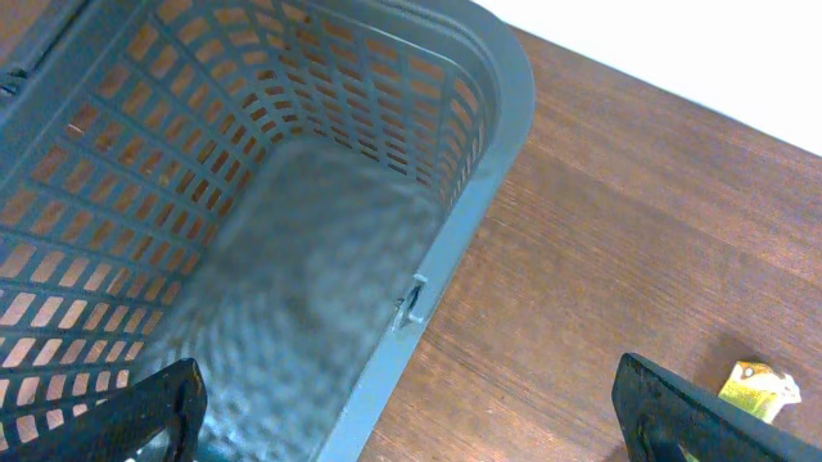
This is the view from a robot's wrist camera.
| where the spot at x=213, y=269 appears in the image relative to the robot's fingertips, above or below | above |
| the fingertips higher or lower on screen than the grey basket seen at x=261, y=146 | lower |
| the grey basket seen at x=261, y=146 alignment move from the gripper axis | 0.175 meters left, 0.051 meters down |
